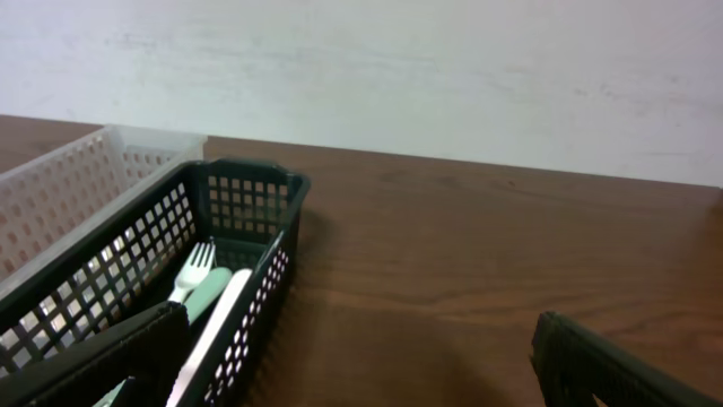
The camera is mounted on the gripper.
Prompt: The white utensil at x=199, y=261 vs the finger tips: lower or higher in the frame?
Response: higher

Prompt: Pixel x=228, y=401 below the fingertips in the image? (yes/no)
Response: yes

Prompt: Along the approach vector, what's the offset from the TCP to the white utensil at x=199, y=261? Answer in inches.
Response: 8.5 in

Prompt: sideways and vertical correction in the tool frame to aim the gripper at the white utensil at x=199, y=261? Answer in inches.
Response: 5.9 in to the left / 4.8 in down

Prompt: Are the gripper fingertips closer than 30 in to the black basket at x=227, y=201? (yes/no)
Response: yes

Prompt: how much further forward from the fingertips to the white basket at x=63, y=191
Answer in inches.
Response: 9.9 in

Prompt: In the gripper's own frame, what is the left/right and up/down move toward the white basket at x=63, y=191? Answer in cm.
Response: 28.9 cm to the left / 6.7 cm down

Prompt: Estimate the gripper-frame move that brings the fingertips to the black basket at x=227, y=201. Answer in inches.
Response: 5.2 in to the left / 3.2 in down / 10.2 in forward

